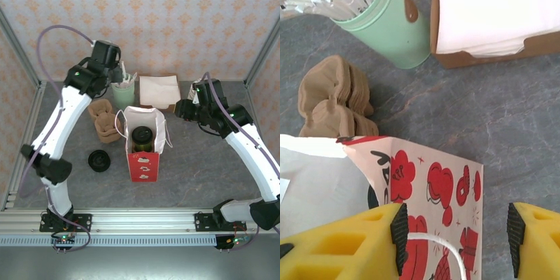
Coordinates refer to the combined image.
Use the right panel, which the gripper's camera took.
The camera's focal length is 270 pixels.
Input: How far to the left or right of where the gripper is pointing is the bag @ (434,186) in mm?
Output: 22 left
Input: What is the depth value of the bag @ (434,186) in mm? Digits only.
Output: 257
